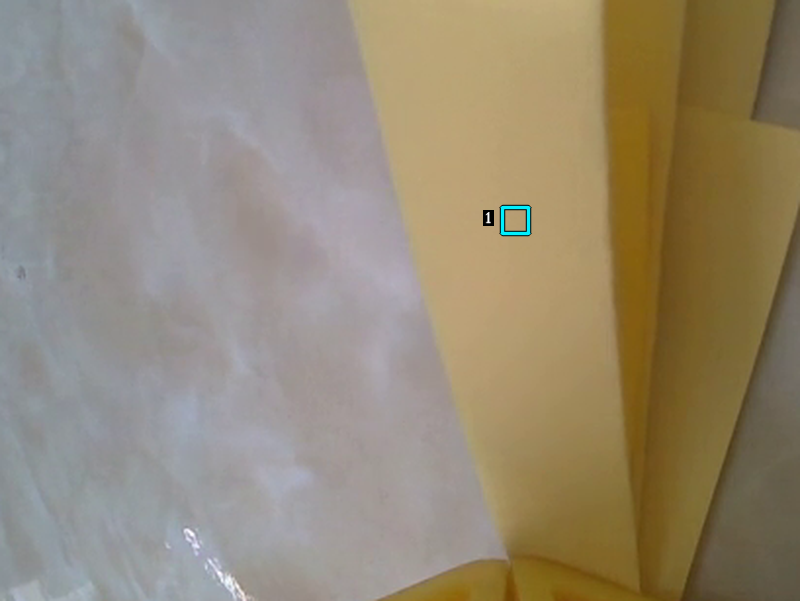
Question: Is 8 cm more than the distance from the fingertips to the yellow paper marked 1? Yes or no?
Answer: yes

